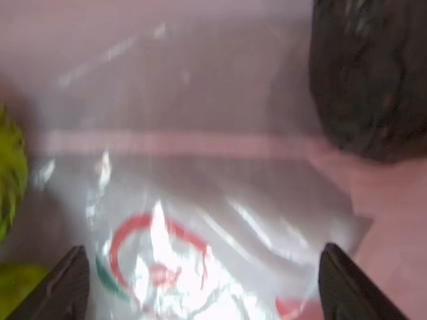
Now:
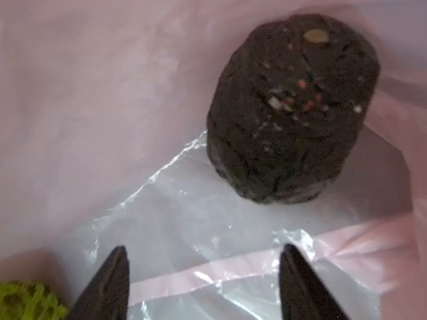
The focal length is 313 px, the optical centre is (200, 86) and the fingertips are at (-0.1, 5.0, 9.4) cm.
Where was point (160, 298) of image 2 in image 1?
[128, 154]
